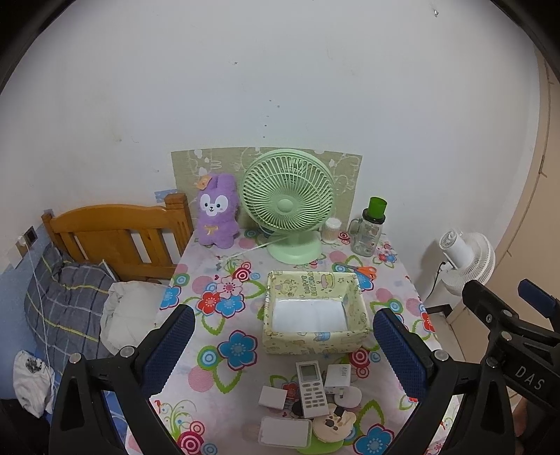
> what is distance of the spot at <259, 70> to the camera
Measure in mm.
Close to 428 mm.
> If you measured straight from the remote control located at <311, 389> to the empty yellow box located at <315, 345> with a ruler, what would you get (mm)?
About 87 mm apart.
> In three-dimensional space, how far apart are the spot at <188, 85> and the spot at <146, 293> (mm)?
I'd say 630 mm.
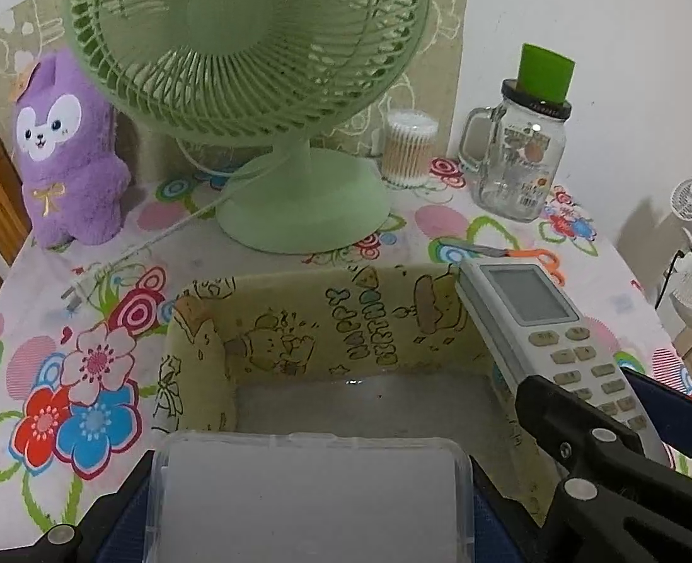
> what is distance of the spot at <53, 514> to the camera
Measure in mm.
Close to 164 mm.
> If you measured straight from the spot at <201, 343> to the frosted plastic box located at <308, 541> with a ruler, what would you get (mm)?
About 120 mm apart.
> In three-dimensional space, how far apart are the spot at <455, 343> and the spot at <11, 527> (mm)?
I'd say 326 mm.
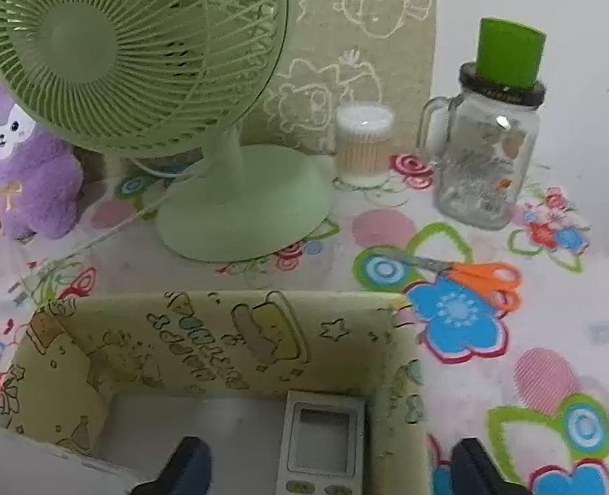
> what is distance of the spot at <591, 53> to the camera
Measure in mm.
Close to 352 mm.
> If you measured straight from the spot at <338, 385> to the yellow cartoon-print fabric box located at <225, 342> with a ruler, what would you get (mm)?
About 65 mm apart.
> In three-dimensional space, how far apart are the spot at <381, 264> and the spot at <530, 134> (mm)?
I'd say 166 mm.
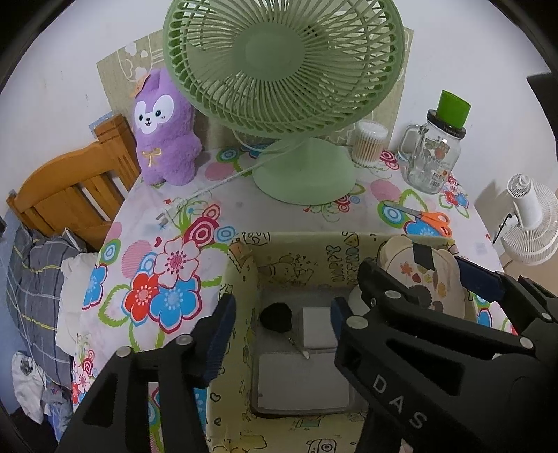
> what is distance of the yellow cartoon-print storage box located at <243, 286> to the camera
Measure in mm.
Close to 159 mm.
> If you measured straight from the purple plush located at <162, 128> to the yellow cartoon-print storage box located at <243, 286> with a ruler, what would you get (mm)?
About 285 mm apart.
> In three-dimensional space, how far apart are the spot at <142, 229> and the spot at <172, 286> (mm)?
I'd say 129 mm.
